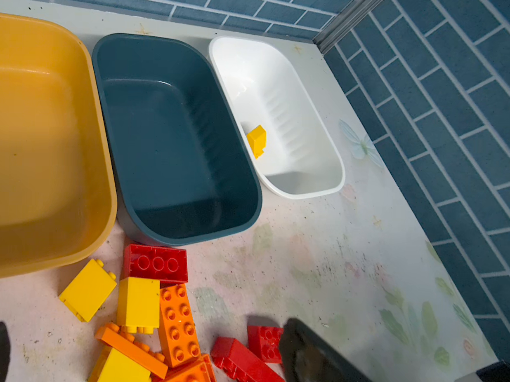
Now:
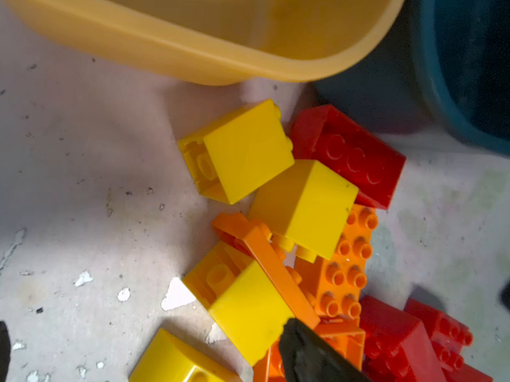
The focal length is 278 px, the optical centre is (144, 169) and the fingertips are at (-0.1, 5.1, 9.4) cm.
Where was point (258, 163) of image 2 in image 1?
[95, 294]
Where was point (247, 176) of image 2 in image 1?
[91, 303]
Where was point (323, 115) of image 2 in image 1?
[128, 250]
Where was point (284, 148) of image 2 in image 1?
[109, 279]
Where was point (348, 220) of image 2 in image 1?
[166, 298]
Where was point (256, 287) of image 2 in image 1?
[118, 363]
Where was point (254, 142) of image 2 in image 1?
[89, 285]
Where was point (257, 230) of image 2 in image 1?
[108, 329]
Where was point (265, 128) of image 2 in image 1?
[92, 275]
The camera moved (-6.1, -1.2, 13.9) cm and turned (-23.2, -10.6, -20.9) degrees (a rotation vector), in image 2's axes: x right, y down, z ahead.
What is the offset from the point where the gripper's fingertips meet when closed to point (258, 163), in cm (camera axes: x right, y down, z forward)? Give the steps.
Match in image 1: (95, 294)
Lens distortion: small
Corrected for the turn = (95, 294) rotated by (23.2, 10.6, 20.9) degrees = (130, 161)
Shift in x = 130 − 258 = -128 px
Pixels from centre = 130 − 144 = -14 px
Depth = (focal length × move right − pixels from centre × move ahead) ÷ shift = (278 × (-6.1) − (-14) × 13.9) ÷ (-128) = (-1695.8 − (-194.6)) ÷ (-128) = -1501.2 ÷ (-128) = 11.7 cm
Right of the camera = (x − centre x) × depth ÷ focal length = (258 − 144) × 11.7 ÷ 278 = 4.8 cm
Down from the camera = (y − centre y) × depth ÷ focal length = (163 − 169) × 11.7 ÷ 278 = -0.3 cm
From the fingertips = (right, down, depth) − fingertips = (4.8, -0.3, 11.7) − (-0.1, 5.1, 9.4) = (4.9, -5.4, 2.3) cm
Between the fingers? no
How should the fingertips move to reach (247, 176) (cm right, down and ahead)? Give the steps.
Match in image 1: (91, 303)
Lens distortion: small
Corrected for the turn = (91, 303) rotated by (23.2, 10.6, 20.9) degrees = (125, 166)
Shift in x = 125 − 247 = -122 px
Pixels from centre = 125 − 144 = -19 px
Depth = (focal length × move right − pixels from centre × move ahead) ÷ shift = (278 × (-6.1) − (-19) × 13.9) ÷ (-122) = (-1695.8 − (-264.1)) ÷ (-122) = -1431.7 ÷ (-122) = 11.7 cm
Right of the camera = (x − centre x) × depth ÷ focal length = (247 − 144) × 11.7 ÷ 278 = 4.3 cm
Down from the camera = (y − centre y) × depth ÷ focal length = (176 − 169) × 11.7 ÷ 278 = 0.3 cm
From the fingertips = (right, down, depth) − fingertips = (4.3, 0.3, 11.7) − (-0.1, 5.1, 9.4) = (4.4, -4.8, 2.3) cm
Between the fingers? no
